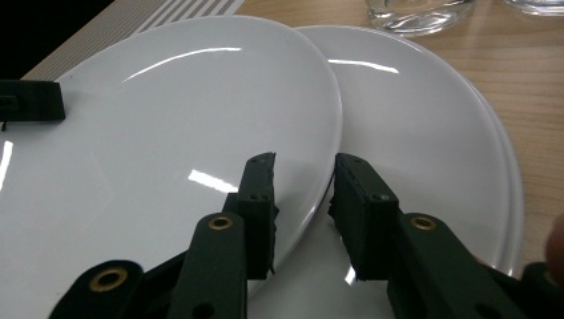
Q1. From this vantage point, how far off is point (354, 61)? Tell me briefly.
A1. Point (354, 61) has a depth from the camera of 0.159 m.

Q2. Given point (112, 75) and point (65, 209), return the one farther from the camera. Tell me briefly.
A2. Given point (112, 75) and point (65, 209), the farther one from the lens is point (112, 75).

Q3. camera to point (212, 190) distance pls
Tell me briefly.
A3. Point (212, 190) sits 0.137 m from the camera.

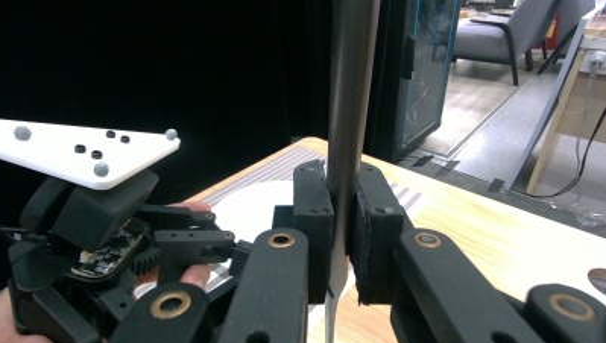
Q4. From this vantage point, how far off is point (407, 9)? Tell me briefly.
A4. Point (407, 9) has a depth from the camera of 1.327 m.

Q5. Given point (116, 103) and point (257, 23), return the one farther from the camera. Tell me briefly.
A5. Given point (116, 103) and point (257, 23), the farther one from the lens is point (257, 23).

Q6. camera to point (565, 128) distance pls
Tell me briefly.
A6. Point (565, 128) sits 1.354 m from the camera.

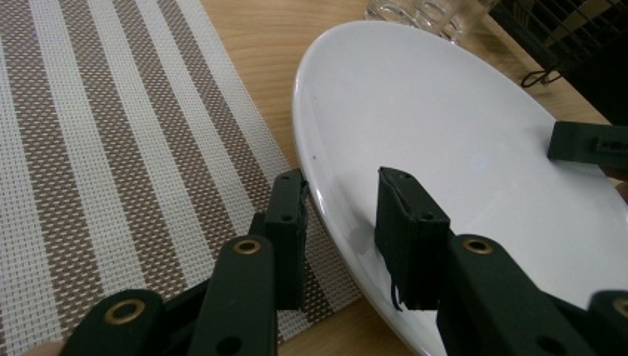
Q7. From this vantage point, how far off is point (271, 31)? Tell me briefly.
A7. Point (271, 31) has a depth from the camera of 0.211 m.

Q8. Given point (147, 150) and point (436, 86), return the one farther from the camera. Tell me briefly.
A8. Given point (147, 150) and point (436, 86), the farther one from the lens is point (436, 86).

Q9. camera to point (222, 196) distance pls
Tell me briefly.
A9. Point (222, 196) sits 0.131 m from the camera.

